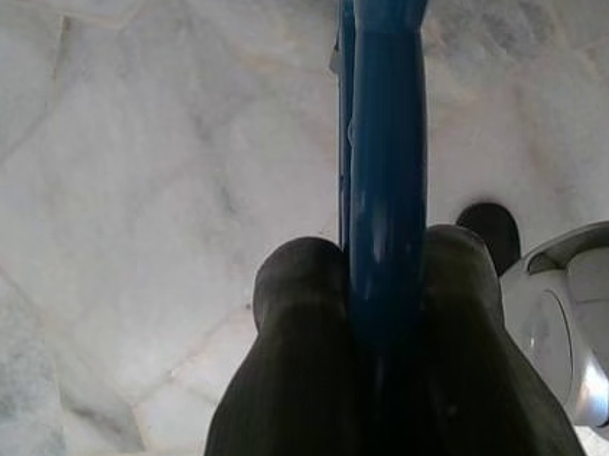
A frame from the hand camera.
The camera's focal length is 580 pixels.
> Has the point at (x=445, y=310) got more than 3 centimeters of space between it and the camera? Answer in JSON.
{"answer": true}
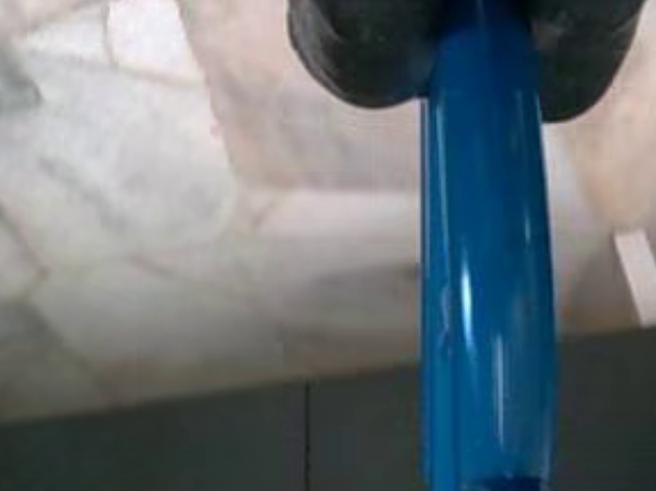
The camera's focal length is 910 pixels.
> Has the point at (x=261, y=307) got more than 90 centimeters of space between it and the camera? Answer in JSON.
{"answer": true}
